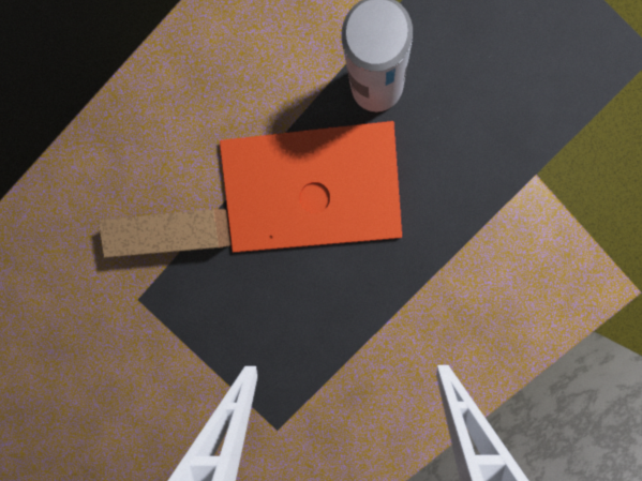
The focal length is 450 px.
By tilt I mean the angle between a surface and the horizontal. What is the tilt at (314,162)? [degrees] 0
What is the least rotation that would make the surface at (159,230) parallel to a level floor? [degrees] 0
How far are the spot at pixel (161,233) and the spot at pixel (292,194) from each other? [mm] 140
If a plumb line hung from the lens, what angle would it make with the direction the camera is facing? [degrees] 8
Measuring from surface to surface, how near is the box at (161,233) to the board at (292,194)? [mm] 5
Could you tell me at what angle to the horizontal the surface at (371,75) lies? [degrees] 89
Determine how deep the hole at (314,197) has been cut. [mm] 6
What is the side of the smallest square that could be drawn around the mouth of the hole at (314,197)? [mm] 33
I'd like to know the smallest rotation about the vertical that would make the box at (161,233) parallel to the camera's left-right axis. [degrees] 6
